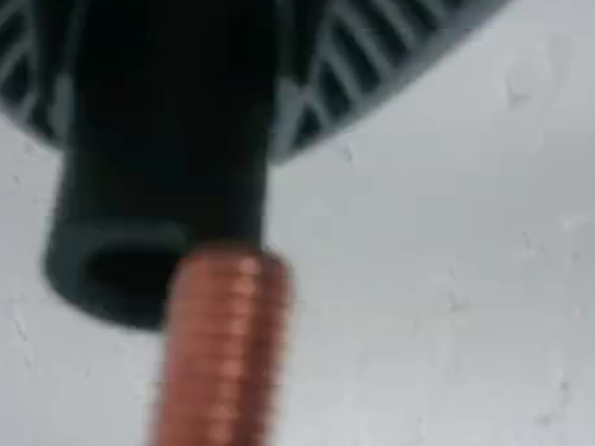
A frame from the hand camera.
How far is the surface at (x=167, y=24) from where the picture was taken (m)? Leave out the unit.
0.060
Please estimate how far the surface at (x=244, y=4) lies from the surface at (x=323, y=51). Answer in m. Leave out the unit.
0.012
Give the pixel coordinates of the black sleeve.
(x=162, y=141)
